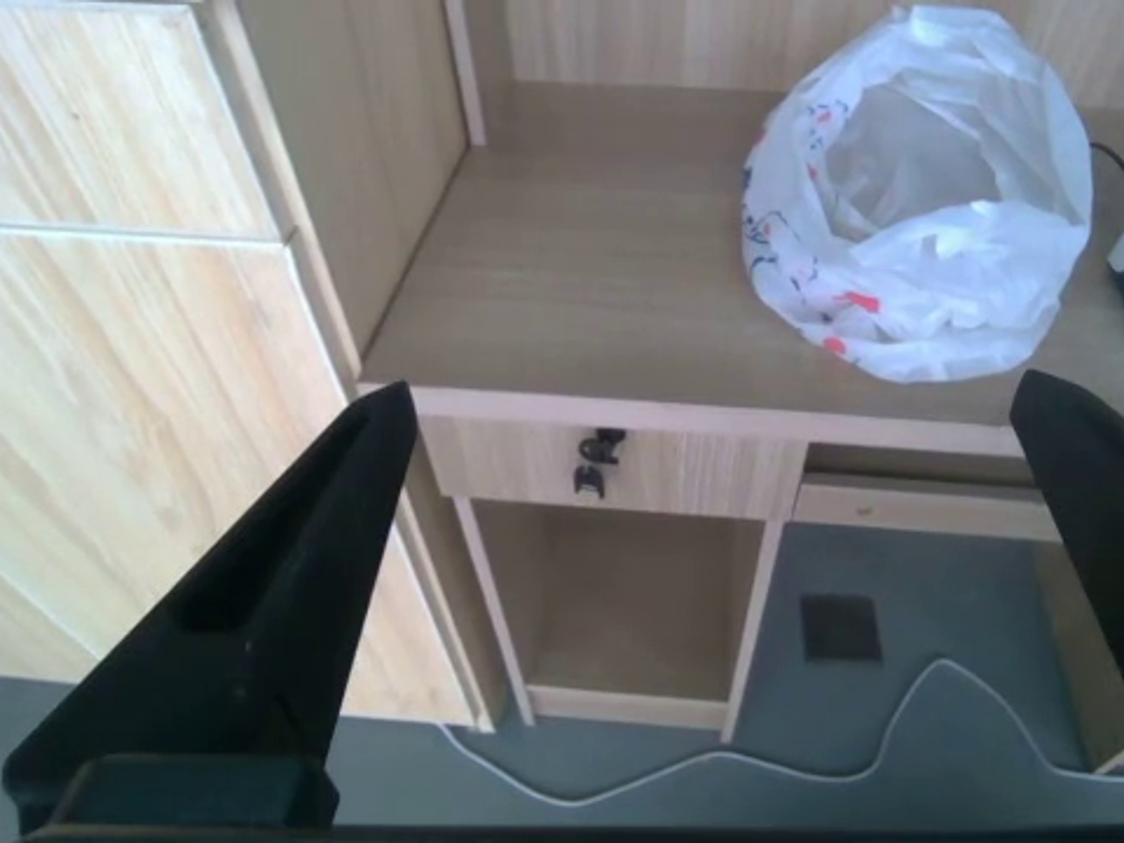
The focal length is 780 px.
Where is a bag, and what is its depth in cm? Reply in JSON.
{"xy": [916, 174], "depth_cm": 67.6}
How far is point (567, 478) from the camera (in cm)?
61.0
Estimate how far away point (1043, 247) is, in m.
0.498
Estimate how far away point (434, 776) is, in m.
1.037
